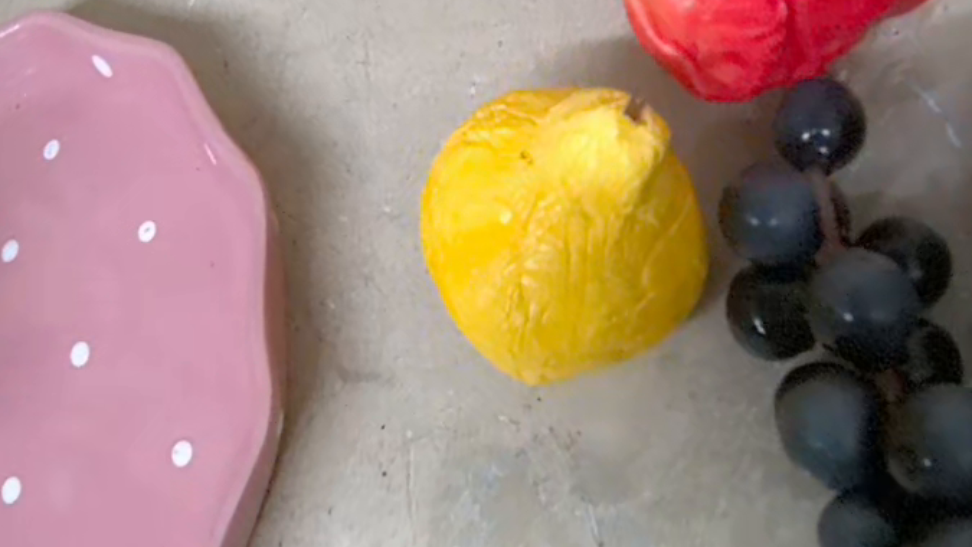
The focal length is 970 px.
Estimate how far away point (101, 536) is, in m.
0.239
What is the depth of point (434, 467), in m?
0.224
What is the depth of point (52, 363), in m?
0.260
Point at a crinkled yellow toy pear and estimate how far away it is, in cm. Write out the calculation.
Location: (558, 205)
Edges: (431, 271), (692, 184)
Apparent size = sqrt((692 - 431)^2 + (271 - 184)^2) = 275 px
True size ≈ 5.3 cm
Distance from the camera = focal length * true size / apparent size = 970 * 5.3 / 275 = 18.7 cm
